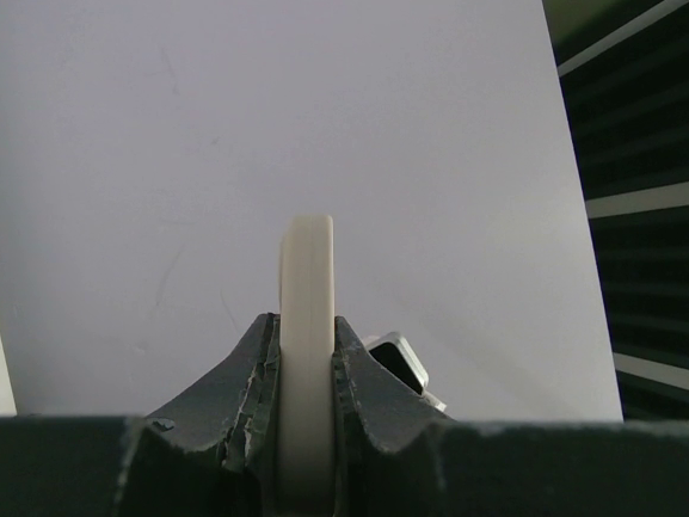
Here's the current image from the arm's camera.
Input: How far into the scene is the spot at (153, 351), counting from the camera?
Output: 75.9 cm
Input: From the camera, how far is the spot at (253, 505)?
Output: 6.9 cm
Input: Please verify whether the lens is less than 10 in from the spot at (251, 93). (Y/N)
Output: N
